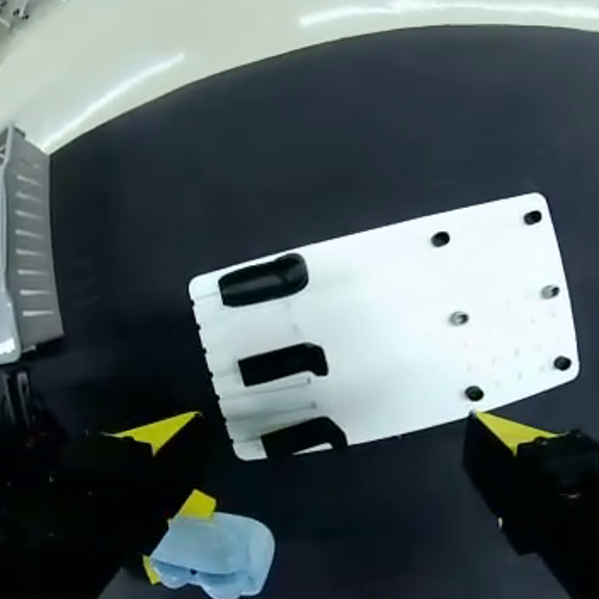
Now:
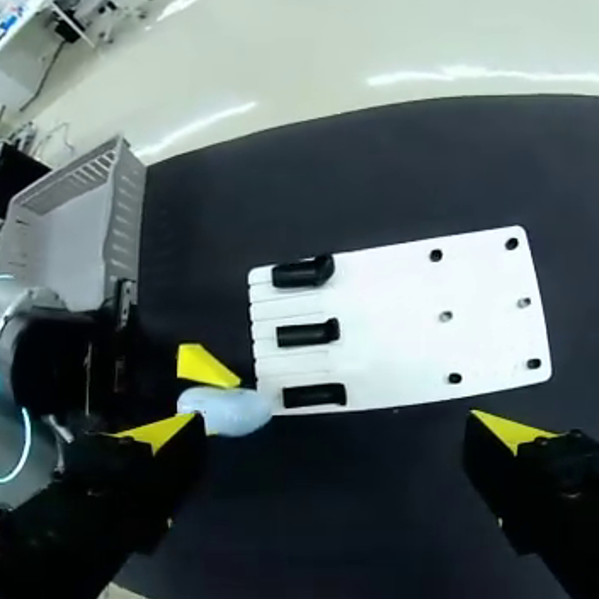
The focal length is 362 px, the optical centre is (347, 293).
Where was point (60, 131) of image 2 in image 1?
out of view
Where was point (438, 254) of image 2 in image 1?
[443, 237]
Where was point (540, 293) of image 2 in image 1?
[566, 277]
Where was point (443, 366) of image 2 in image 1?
[458, 380]
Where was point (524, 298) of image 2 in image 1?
[551, 286]
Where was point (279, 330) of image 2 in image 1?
[242, 365]
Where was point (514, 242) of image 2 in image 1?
[536, 215]
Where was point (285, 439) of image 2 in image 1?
[273, 484]
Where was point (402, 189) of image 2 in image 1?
[384, 149]
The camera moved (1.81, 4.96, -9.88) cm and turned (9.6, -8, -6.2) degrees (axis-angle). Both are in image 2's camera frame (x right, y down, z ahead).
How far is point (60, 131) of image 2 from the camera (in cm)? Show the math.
In image 1: out of view, so can't triangulate
Estimated depth ≈ 176.3 cm
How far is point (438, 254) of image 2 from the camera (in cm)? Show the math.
In image 1: (443, 237)
Lens distortion: small
Corrected for the turn = (443, 237) rotated by (-9.6, 8, 6.2) degrees = (501, 311)
Disparity in x = 501 - 438 = 63 px
Pixels from centre = 501 - 347 = 154 px
Depth = (focal length × move right - pixels from centre × move ahead) / disparity = (362 × 1.81 - 154 × (-9.88)) / 63 = (655.22 - (-1521.52)) / 63 = 2176.74 / 63 = 34.6 cm
